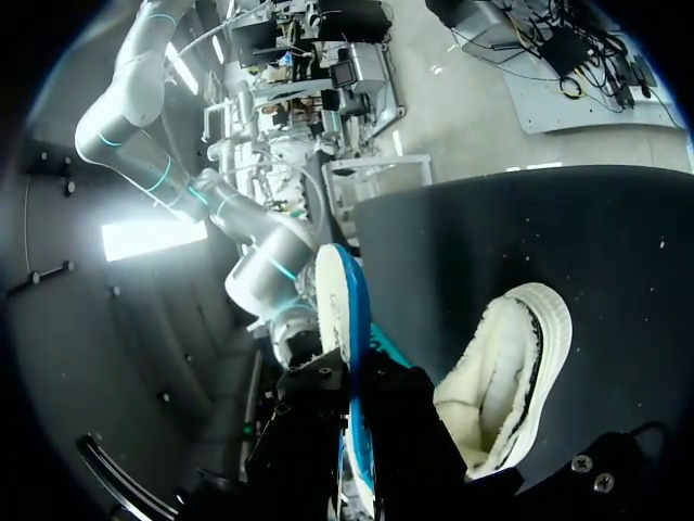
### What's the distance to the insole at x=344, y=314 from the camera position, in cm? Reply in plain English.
The depth of the insole at x=344, y=314 is 10.7 cm.

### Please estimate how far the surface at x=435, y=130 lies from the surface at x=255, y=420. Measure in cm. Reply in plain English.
Going straight from the surface at x=435, y=130 to the surface at x=255, y=420 covers 431.0 cm.

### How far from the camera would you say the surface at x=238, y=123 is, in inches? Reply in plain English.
The surface at x=238, y=123 is at a depth of 51.3 in.

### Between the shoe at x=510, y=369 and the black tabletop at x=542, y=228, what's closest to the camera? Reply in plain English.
Of the shoe at x=510, y=369 and the black tabletop at x=542, y=228, the one in front from the camera's view is the black tabletop.

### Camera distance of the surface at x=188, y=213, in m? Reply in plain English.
Seen from the camera, the surface at x=188, y=213 lies at a depth of 0.432 m.

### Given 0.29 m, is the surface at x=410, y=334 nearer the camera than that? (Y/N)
N.

